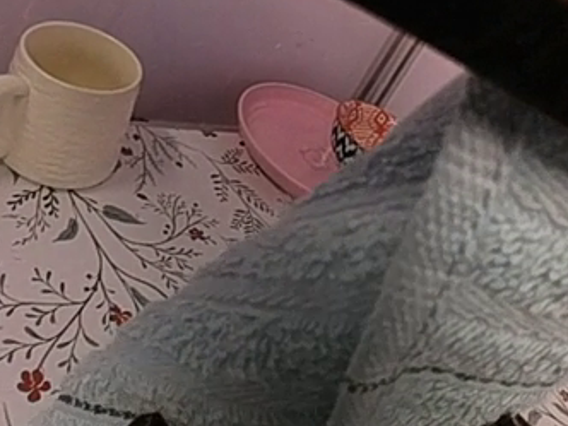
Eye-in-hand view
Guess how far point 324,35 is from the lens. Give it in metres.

0.62 metres

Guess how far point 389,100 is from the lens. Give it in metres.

0.71 metres

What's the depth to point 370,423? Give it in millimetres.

72 millimetres

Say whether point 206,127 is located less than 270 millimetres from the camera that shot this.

no

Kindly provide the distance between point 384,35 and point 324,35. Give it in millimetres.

90 millimetres

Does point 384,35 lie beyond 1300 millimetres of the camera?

no

